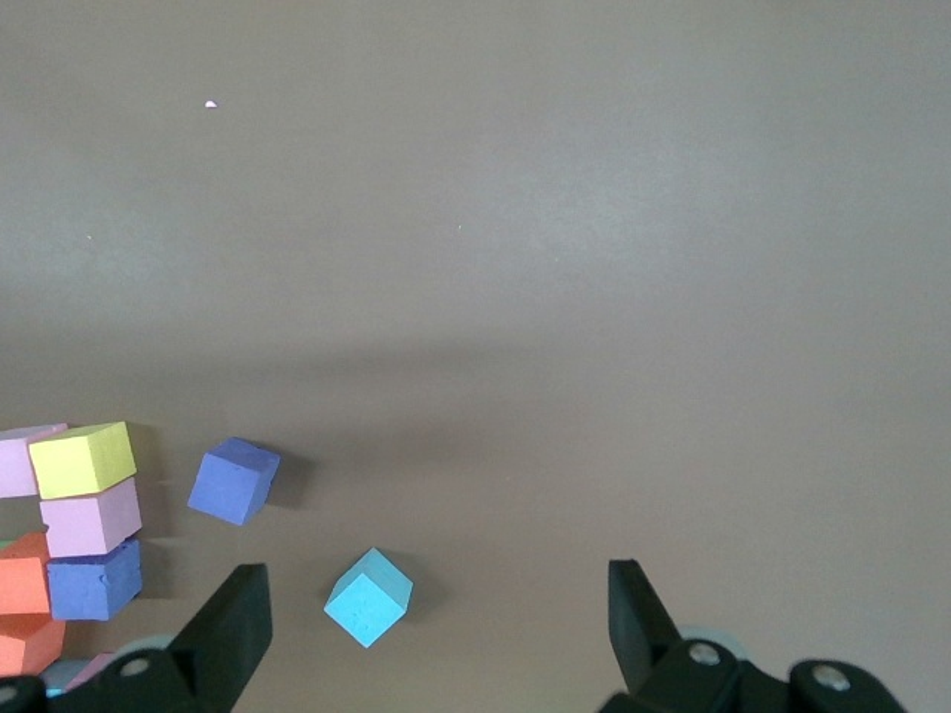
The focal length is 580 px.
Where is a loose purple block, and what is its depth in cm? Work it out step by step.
Position in the image: (232, 483)
Opposite edges: (220, 519), (248, 441)
Span in pixels = √((248 - 220)² + (519 - 441)²) = 83 px
Physical span ≈ 8.3 cm
Distance = focal length · physical span / span in pixels = 580 · 8.3 / 83 = 58.0 cm
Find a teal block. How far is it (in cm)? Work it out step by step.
Position in the image: (369, 597)
Opposite edges: (342, 626), (400, 569)
Span in pixels = √((400 - 342)² + (626 - 569)²) = 81 px
Physical span ≈ 8.1 cm
Distance = focal length · physical span / span in pixels = 580 · 8.1 / 81 = 58.0 cm
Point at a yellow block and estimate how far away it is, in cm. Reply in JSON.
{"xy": [85, 458], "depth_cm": 56.2}
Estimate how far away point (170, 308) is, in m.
0.598
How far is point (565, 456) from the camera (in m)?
0.607
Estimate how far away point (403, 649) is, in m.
0.648
